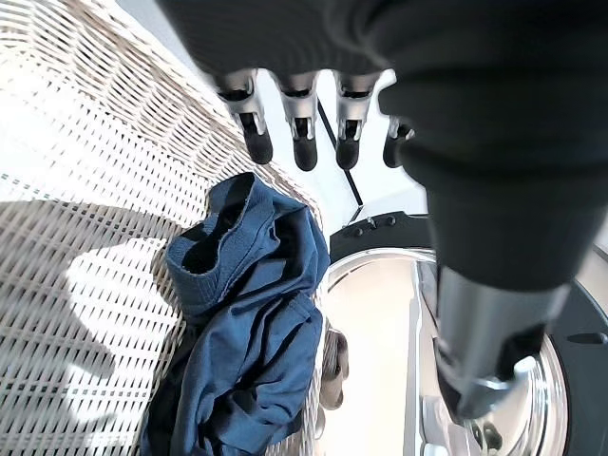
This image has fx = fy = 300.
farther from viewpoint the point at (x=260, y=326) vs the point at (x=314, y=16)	The point at (x=260, y=326)
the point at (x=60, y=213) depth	0.214 m
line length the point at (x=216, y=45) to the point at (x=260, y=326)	0.223 m
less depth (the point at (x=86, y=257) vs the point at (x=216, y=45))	The point at (x=216, y=45)
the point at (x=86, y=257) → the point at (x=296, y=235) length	0.170 m
